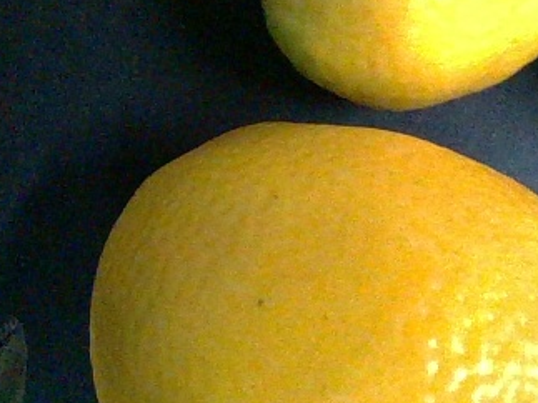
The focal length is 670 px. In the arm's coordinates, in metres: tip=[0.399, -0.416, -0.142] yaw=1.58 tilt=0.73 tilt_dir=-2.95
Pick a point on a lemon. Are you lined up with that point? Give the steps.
Lemon: at (358, 348)
Spot straight below the gripper: (294, 346)
Error right in the image ≈ 0.009 m
Error up in the image ≈ 0.001 m
Image right, in the arm's axes = (cos(yaw), sin(yaw)) = (cos(1.58), sin(1.58)) = (-0.009, 1.000)
Image up, in the arm's axes = (-sin(yaw), cos(yaw)) = (-1.000, -0.009)
Move = error right × image right + error up × image up = 0.009 × (-0.009, 1.000) + 0.001 × (-1.000, -0.009) = (-0.001, 0.009) m
Target = tip + move = (0.399, -0.416) + (-0.001, 0.009) = (0.398, -0.407) m
Length of the move = √((-0.001)² + 0.009²) = 0.009 m
Lined up (within 0.02 m)? 0.009 < 0.02, so yes
